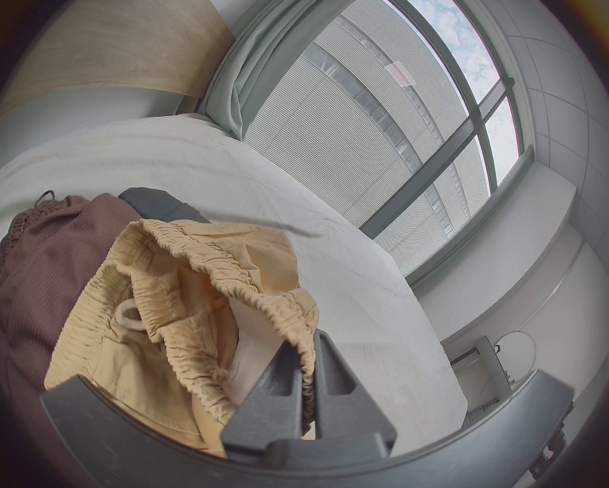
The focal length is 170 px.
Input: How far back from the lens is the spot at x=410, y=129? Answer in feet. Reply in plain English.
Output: The range from the camera to the spot at x=410, y=129 is 3.3 feet.
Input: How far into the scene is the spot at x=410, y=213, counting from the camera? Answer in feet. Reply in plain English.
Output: The camera depth at the spot at x=410, y=213 is 4.5 feet.
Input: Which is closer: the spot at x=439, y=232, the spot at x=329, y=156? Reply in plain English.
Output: For the spot at x=439, y=232 versus the spot at x=329, y=156, closer to the camera is the spot at x=329, y=156.
